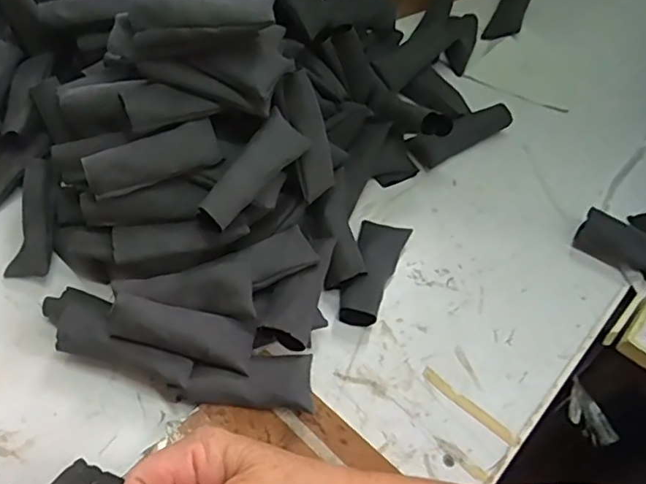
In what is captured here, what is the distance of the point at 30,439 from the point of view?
391 mm

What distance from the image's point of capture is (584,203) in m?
0.593

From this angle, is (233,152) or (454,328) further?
(454,328)

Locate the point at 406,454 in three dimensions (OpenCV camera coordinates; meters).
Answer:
(0.058, 0.152, 0.428)

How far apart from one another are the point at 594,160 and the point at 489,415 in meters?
0.309

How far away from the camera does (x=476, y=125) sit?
612mm

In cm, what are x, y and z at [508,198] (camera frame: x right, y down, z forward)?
(17.2, -4.1, 57.5)

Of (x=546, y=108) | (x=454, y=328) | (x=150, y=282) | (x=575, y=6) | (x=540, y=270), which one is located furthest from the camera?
(x=575, y=6)

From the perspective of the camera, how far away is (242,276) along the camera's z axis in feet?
1.410

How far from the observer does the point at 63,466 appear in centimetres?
38.3

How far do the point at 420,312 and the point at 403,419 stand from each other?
92 millimetres

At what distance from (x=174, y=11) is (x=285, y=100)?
10.9cm

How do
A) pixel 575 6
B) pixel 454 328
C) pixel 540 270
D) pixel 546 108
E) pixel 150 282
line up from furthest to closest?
pixel 575 6 > pixel 546 108 > pixel 540 270 > pixel 454 328 > pixel 150 282

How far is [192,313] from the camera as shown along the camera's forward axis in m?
0.410

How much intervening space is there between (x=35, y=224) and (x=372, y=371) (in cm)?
30.6

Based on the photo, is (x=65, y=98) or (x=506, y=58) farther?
(x=506, y=58)

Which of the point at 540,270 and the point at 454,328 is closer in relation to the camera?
the point at 454,328

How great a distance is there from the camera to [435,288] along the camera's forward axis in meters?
0.514

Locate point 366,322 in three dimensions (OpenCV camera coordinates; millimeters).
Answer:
(33, 64, 472)

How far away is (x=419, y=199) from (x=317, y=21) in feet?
0.628

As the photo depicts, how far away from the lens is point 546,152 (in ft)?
2.046

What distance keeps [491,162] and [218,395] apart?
363mm

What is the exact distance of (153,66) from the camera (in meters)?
0.423
